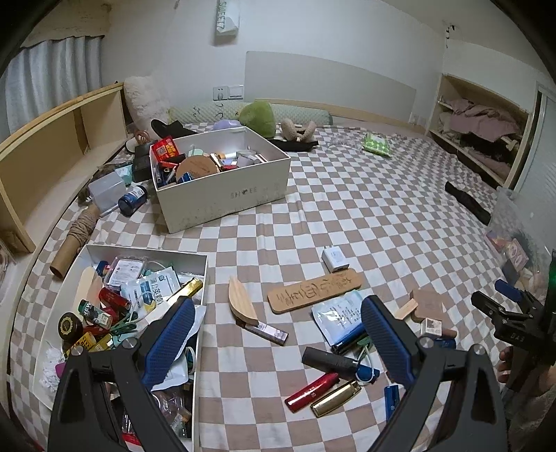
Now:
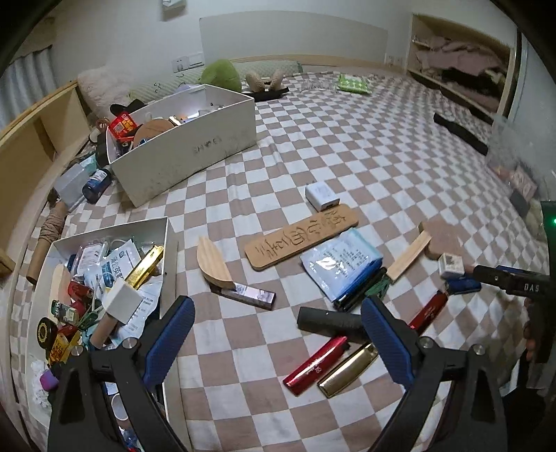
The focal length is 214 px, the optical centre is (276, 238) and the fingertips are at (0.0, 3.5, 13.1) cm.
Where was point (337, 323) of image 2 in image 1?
[332, 362]
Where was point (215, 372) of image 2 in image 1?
[232, 387]
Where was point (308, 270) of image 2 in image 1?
[316, 319]
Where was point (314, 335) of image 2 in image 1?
[313, 369]
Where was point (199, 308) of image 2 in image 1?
[225, 335]
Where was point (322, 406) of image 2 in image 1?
[312, 423]
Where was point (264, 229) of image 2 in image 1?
[285, 280]
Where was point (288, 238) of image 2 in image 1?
[304, 291]
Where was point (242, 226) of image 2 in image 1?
[267, 274]
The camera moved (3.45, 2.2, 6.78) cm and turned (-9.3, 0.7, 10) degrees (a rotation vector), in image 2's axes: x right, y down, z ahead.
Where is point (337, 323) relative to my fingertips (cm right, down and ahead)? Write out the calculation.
Match in image 1: (332, 362)
Lens distortion: too large to triangulate
Depth ≈ 20.0 cm
Right of the camera ≈ 6.3 cm
Down from the camera ≈ 8.7 cm
From the fingertips = (right, down, depth) − fingertips = (6.3, 8.7, 20.0) − (0.0, 3.5, 13.1) = (6.3, 5.2, 6.9) cm
Between the fingers? no
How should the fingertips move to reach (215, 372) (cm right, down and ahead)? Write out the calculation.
Match in image 1: (232, 387)
Lens distortion: too large to triangulate
Depth ≈ 18.6 cm
Right of the camera ≈ -6.3 cm
Down from the camera ≈ 14.1 cm
From the fingertips = (right, down, depth) − fingertips = (-6.3, 14.1, 18.6) − (0.0, 3.5, 13.1) = (-6.3, 10.6, 5.5) cm
Between the fingers? no
